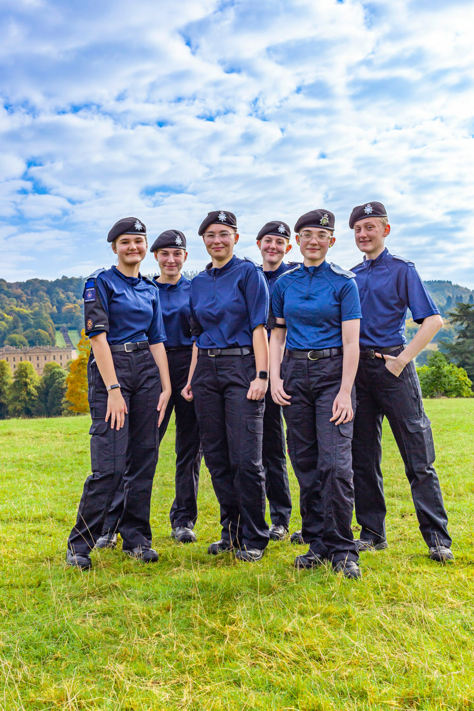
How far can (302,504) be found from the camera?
4872 millimetres

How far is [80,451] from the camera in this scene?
42.1 ft

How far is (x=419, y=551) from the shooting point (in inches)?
194

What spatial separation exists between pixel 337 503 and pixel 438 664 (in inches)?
62.8

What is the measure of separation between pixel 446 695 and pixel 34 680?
7.21 ft

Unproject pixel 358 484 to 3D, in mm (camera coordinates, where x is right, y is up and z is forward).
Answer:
(1202, -1282, 5266)

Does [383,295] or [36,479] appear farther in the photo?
[36,479]

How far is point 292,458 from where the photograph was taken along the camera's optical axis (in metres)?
4.80

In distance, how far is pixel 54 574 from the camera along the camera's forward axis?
4.52m

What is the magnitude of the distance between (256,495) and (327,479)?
2.79ft

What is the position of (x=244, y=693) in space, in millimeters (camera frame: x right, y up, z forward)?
(38, -1754, 2769)

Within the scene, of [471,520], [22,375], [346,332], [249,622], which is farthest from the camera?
[22,375]

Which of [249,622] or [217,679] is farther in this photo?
[249,622]

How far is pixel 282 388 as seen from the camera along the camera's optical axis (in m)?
4.77

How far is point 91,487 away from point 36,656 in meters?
1.68

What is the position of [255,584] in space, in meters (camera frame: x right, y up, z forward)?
(0.15, -1.80, 4.19)

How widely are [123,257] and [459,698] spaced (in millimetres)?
4186

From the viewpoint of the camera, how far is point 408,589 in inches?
152

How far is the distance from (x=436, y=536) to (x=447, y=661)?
194cm

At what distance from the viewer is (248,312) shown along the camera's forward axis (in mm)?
5031

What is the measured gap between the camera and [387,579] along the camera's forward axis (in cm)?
414

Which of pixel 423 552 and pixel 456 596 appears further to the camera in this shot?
pixel 423 552

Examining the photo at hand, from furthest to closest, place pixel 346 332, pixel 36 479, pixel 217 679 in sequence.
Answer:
pixel 36 479
pixel 346 332
pixel 217 679
